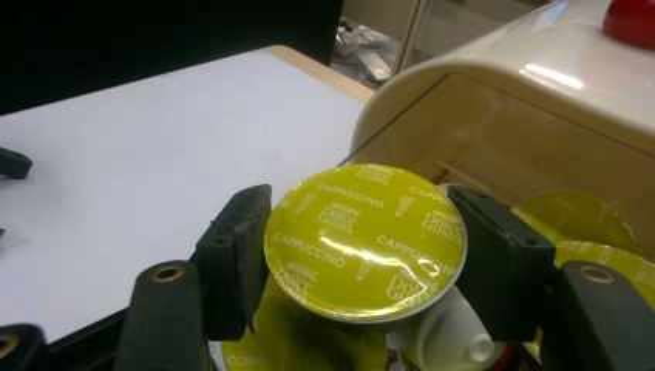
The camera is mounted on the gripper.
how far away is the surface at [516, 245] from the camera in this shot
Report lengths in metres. 0.07 metres.
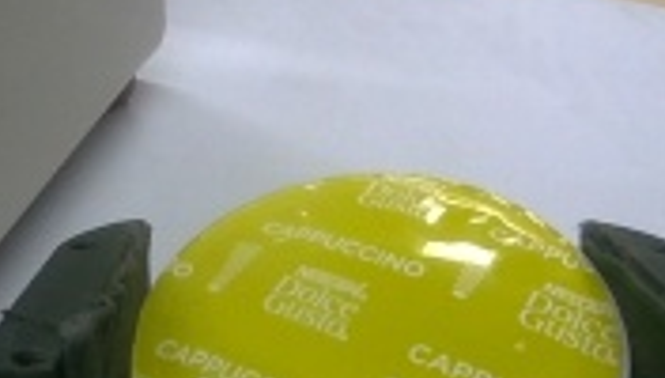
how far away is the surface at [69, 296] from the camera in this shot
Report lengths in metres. 0.08 metres.
